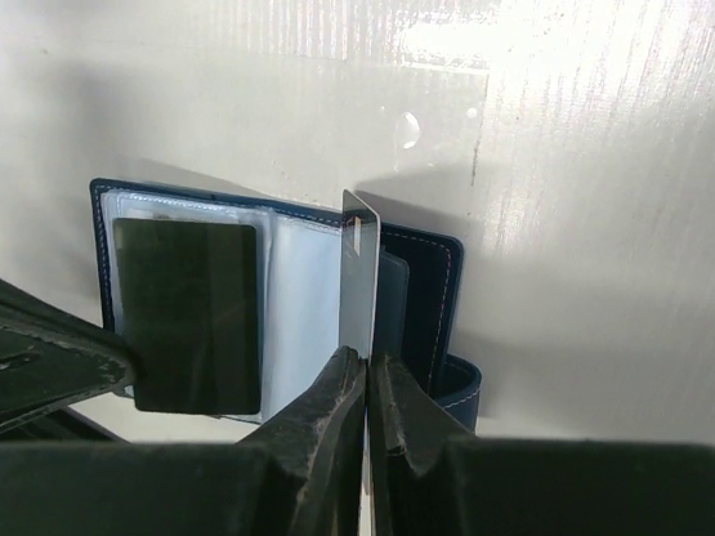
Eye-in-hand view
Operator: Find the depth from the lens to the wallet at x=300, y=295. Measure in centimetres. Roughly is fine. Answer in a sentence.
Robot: The distance between the lens and the wallet at x=300, y=295 is 19 cm.
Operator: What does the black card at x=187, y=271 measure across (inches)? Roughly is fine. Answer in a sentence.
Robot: The black card at x=187, y=271 is roughly 2 in across.
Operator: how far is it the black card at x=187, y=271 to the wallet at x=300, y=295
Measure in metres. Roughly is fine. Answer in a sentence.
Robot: A string stretched from the black card at x=187, y=271 to the wallet at x=300, y=295 would measure 0.05 m.
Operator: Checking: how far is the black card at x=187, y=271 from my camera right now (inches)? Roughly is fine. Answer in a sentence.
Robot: Along the camera's viewing axis, the black card at x=187, y=271 is 8 in out.
